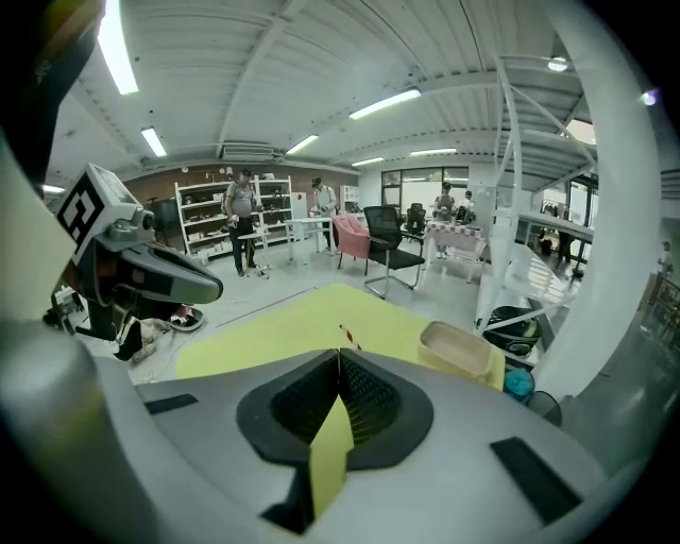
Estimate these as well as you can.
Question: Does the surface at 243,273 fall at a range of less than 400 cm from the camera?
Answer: Yes.

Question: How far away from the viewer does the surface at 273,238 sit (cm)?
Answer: 464.9 cm.

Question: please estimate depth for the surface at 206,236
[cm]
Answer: 326.2 cm.

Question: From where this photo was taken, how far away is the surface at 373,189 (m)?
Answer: 5.791 m.

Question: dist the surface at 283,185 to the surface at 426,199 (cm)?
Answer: 475.6 cm.

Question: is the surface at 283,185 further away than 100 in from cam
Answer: Yes.

